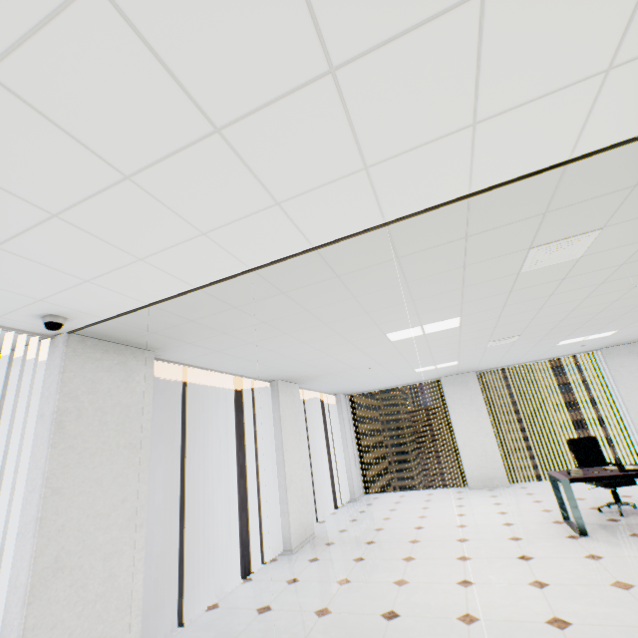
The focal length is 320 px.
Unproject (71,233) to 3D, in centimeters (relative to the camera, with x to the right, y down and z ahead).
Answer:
(-136, -47, 175)

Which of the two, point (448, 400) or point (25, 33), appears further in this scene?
point (448, 400)

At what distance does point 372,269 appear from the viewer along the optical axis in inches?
102

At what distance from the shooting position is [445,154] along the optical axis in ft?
5.14

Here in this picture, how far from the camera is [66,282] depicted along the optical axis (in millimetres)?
2189

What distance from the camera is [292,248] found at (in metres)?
2.16

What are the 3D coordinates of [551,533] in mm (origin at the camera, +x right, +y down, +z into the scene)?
(3500, 3230, 4797)

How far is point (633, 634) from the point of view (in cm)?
256

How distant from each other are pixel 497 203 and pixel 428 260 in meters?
0.67

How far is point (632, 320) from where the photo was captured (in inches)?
222

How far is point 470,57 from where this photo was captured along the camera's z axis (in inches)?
45.7

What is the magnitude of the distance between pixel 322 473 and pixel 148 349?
24.7ft

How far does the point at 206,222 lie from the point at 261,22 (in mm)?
1012

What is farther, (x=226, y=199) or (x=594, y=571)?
(x=594, y=571)

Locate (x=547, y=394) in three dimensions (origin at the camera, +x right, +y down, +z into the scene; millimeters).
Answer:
(45272, 14894, 63125)

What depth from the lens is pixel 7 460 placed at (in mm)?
2771

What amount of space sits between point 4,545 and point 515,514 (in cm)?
723

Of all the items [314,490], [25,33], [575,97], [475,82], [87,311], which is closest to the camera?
[25,33]

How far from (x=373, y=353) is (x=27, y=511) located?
14.5 feet

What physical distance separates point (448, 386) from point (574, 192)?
8203 mm

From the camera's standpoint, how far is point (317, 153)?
57.6 inches

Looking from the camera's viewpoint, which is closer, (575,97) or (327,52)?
(327,52)

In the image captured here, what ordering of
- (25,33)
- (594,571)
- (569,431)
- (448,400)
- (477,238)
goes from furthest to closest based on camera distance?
(569,431) → (448,400) → (594,571) → (477,238) → (25,33)
